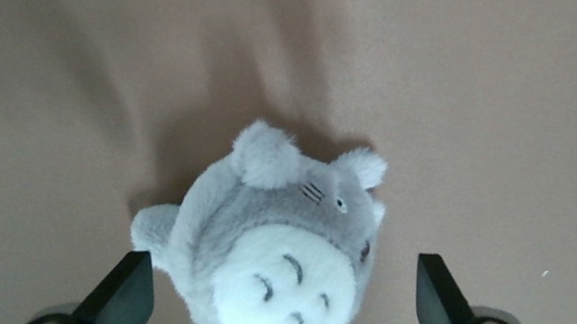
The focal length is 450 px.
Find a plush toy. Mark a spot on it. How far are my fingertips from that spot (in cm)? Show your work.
Where the fingertips would meet: pixel (284, 278), depth ≈ 16.4 cm
Plush toy: pixel (267, 245), depth ≈ 15.5 cm
Ahead = object depth - fingertip depth = 15.5 - 16.4 = -0.9 cm
Right of the fingertips ≈ -0.6 cm
Down from the fingertips ≈ -1.5 cm
Distance = √(ahead² + right² + down²) = √((-0.9)² + (-0.6)² + (-1.5)²) = 1.8 cm
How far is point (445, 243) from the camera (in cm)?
25.6
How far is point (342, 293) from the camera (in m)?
0.165
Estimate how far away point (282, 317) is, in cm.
15.6
